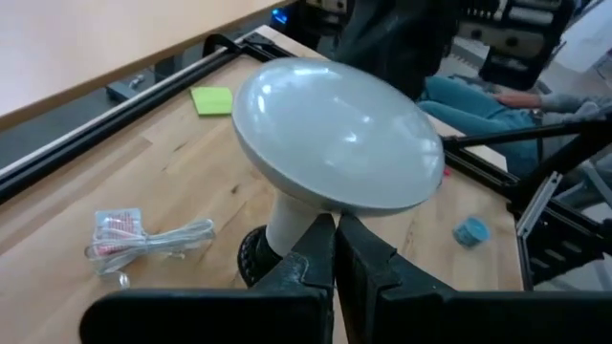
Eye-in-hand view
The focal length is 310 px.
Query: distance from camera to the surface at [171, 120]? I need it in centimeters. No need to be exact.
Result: Approximately 53 cm
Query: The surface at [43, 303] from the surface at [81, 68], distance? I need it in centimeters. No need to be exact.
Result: Approximately 44 cm
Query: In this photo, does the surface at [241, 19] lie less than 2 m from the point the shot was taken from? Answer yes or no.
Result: Yes
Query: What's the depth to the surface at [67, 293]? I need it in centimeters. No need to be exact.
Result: Approximately 32 cm
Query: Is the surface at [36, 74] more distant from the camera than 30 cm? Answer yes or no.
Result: Yes
